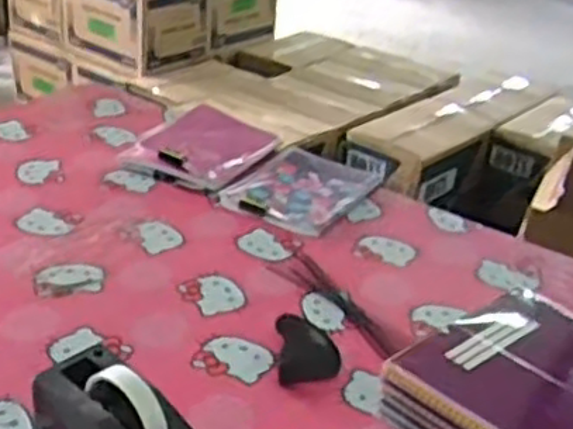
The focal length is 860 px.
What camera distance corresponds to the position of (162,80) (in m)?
2.765

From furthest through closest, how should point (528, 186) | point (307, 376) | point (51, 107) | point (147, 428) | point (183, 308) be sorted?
point (528, 186) → point (51, 107) → point (183, 308) → point (307, 376) → point (147, 428)

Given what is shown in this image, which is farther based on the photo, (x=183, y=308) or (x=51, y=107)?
(x=51, y=107)

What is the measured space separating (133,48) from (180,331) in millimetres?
2010

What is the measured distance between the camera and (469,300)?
1.030 metres

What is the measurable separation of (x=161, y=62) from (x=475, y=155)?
3.504ft

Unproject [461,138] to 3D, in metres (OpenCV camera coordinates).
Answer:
(0.518, -0.224, 2.617)

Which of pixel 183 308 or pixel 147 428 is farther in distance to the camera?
pixel 183 308

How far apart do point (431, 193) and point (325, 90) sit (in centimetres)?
56.6

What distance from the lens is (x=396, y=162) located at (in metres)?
2.447

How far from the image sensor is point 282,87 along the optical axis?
2967 millimetres

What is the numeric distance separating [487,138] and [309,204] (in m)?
1.557

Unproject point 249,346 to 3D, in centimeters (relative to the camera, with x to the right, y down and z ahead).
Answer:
(-3.9, 14.2, 91.3)

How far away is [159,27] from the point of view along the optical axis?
9.274ft

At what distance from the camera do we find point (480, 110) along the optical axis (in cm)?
272.0

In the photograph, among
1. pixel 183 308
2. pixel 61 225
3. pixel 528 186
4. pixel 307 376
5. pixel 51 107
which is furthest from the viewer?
pixel 528 186

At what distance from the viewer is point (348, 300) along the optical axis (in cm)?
100.4

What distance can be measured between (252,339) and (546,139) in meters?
1.775

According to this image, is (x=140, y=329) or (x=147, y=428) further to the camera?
(x=140, y=329)

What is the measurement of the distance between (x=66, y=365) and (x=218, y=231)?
0.450 m

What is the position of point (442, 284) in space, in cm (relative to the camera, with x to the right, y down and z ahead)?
(19.2, 8.7, 106.7)

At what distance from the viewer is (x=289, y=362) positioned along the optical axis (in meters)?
0.878

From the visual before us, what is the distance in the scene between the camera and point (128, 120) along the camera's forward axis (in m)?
1.422
